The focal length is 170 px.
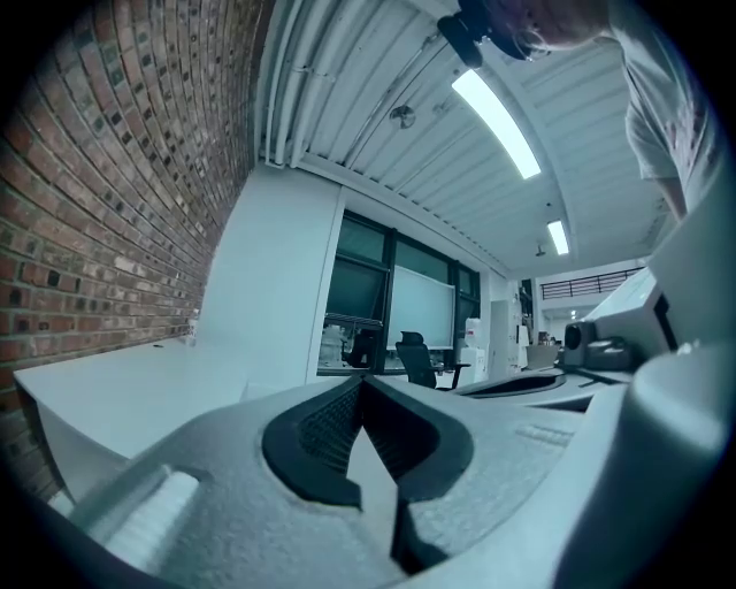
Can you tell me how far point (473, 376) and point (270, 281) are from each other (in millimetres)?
2974

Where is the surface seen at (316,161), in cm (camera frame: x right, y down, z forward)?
(-55.6, -159.2, 177.3)

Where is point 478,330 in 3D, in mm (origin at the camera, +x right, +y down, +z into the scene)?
(1880, 614, 2478)

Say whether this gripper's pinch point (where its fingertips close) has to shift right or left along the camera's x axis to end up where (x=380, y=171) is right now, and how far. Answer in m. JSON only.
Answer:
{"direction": "right", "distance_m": 0.211}

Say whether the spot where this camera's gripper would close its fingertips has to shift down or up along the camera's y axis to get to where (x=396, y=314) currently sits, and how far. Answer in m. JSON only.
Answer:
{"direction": "down", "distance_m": 0.268}

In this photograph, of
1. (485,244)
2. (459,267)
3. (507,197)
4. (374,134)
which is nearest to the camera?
(374,134)

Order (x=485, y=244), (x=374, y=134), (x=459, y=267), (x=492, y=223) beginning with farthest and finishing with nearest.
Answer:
(x=459, y=267) > (x=485, y=244) > (x=492, y=223) > (x=374, y=134)

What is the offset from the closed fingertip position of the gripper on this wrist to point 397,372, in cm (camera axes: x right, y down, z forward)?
(50.7, 113.3, 232.9)

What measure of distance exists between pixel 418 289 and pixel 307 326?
75.28 inches

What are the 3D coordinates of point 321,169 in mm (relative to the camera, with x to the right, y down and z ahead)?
(-493, -1471, 1788)

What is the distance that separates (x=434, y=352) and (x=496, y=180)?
286.0cm

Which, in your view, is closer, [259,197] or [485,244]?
[259,197]

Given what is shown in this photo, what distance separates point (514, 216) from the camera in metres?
2.097

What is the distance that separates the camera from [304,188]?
1.765 meters

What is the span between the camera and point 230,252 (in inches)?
53.59

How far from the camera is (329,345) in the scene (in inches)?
81.66

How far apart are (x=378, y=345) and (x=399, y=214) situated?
1.884m

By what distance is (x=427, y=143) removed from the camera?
144.3cm

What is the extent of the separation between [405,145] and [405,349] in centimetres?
228.6

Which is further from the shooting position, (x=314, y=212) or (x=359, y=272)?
(x=359, y=272)

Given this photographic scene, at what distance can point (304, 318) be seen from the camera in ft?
5.323

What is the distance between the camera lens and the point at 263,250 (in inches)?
59.43

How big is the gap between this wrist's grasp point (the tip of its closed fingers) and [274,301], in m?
1.628

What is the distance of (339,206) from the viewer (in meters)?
1.947

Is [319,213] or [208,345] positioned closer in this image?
[208,345]

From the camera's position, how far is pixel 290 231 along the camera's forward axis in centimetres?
164.9

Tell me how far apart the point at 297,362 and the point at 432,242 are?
2810 millimetres
